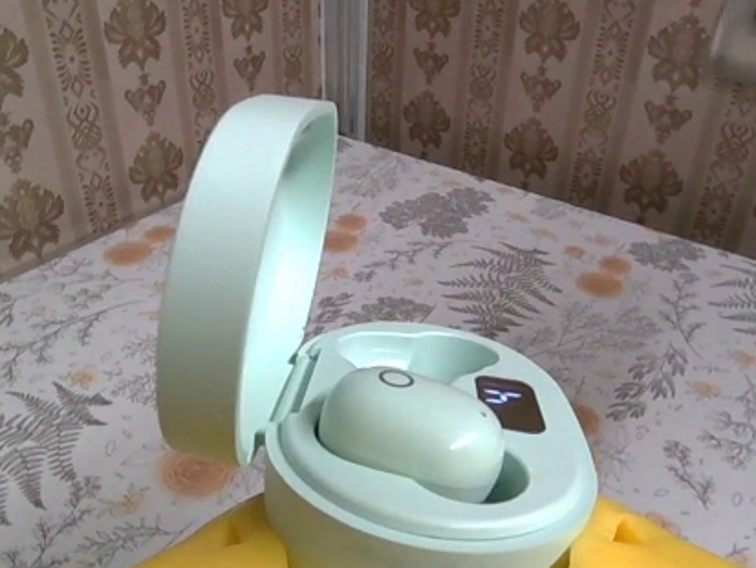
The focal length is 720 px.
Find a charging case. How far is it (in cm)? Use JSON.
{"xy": [418, 565], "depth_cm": 6.8}
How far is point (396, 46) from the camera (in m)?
0.861
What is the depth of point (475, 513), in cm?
7.0
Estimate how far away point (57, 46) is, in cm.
58.8
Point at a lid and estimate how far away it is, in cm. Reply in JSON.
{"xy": [248, 248], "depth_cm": 6.3}
